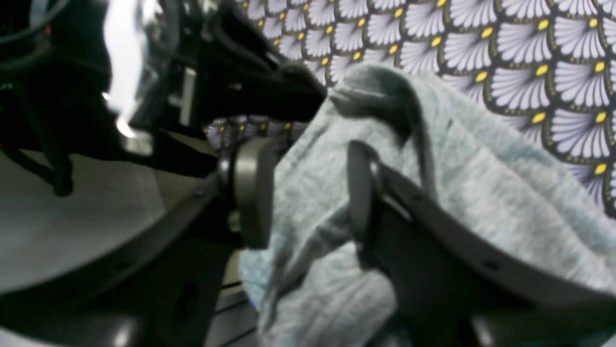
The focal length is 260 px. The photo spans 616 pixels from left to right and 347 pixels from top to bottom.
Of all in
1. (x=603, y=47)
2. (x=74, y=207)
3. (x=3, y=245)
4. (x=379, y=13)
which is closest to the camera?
(x=603, y=47)

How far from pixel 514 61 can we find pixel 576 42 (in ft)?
0.09

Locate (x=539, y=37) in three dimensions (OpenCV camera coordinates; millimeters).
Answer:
(128, -75, 144)

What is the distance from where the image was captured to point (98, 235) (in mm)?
1104

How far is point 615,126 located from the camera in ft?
0.41

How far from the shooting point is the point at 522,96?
14.6 centimetres

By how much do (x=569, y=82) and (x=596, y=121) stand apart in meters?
0.02

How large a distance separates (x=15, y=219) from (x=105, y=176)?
1.311 feet

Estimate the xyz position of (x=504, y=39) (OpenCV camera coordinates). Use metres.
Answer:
(0.115, -0.078, 0.153)

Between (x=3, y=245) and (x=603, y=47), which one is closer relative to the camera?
(x=603, y=47)

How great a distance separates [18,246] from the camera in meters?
0.90

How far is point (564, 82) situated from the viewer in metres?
0.14

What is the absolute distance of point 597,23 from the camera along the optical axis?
0.13 m

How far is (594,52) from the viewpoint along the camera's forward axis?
132 mm

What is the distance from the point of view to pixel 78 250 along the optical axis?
40.01 inches

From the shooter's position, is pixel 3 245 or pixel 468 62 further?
pixel 3 245

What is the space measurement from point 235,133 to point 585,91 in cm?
24.2
